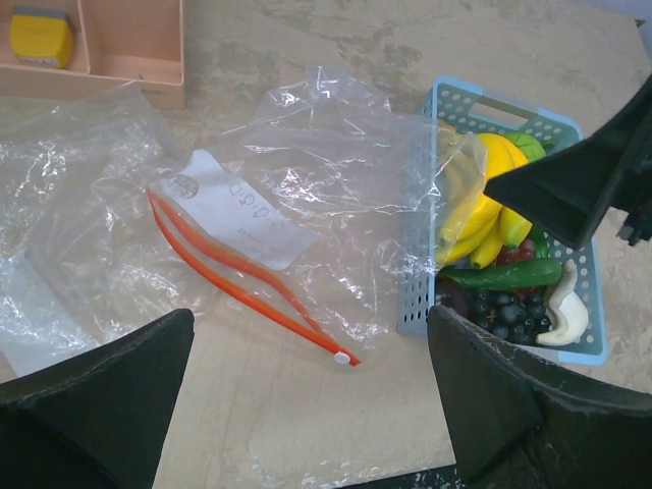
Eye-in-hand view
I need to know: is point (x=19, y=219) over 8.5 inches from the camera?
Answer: yes
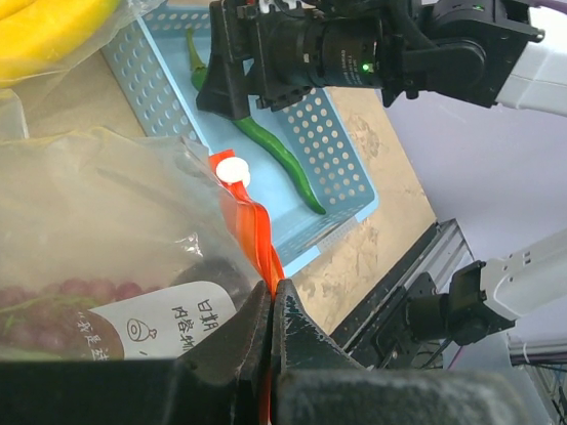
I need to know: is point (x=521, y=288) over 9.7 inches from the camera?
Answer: yes
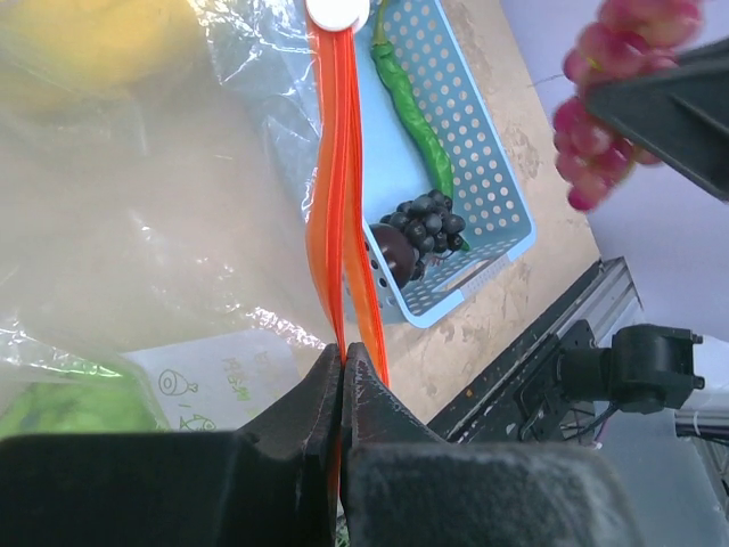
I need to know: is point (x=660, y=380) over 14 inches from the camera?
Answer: yes
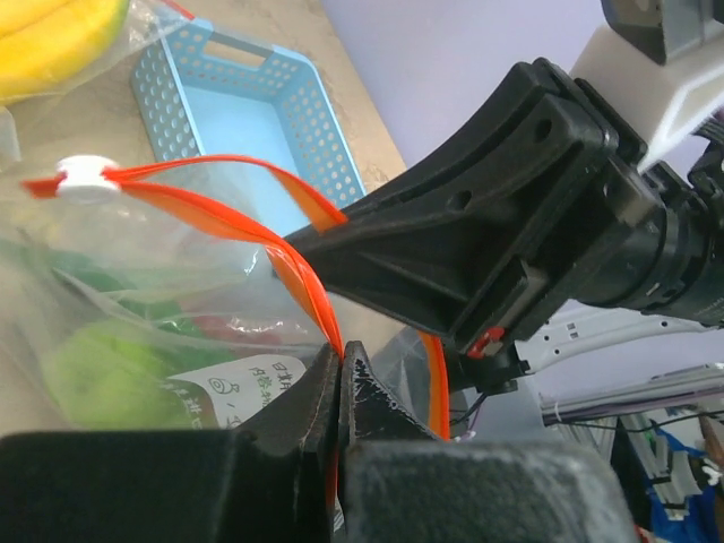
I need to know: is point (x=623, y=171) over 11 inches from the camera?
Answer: no
